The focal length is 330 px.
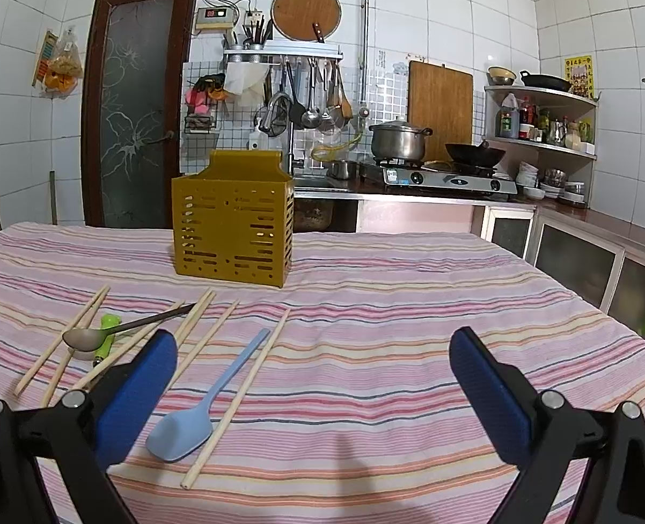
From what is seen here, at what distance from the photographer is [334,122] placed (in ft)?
5.107

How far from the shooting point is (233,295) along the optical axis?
0.374 m

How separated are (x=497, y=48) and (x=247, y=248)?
7.167 ft

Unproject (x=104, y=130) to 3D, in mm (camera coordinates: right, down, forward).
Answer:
(-1216, -709, 1440)

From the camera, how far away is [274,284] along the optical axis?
419 mm

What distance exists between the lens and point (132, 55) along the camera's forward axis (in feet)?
4.322

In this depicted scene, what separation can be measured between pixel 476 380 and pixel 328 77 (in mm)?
1701

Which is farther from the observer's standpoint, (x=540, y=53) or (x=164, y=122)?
(x=540, y=53)

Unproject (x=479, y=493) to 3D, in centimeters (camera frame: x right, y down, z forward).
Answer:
(9.2, 13.8, 14.3)

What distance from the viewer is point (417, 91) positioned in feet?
5.276

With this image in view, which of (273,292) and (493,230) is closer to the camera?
(273,292)

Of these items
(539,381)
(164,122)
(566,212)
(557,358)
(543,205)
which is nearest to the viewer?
(539,381)

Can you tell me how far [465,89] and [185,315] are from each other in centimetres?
197.1

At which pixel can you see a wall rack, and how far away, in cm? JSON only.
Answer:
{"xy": [301, 49], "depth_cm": 141.4}

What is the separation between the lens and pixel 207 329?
303 millimetres

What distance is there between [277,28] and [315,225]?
1.068 meters

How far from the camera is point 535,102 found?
1562mm

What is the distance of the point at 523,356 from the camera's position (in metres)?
0.268
